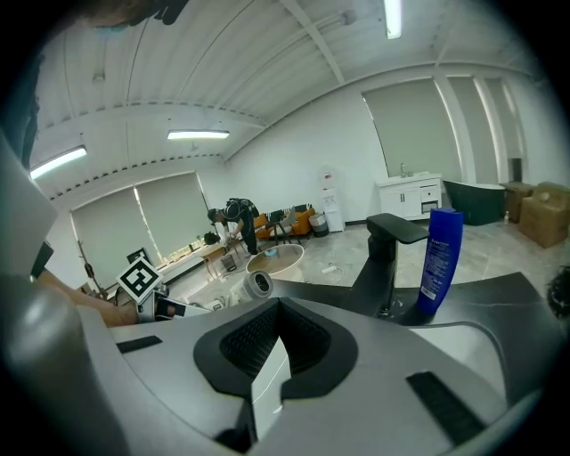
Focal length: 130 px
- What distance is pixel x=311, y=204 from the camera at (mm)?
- 2972mm
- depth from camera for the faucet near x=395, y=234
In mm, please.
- 131mm
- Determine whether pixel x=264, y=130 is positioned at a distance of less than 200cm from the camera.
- no
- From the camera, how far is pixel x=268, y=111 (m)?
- 2.341m
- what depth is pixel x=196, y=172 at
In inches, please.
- 129.8in
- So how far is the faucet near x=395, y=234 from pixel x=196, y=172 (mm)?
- 4408mm
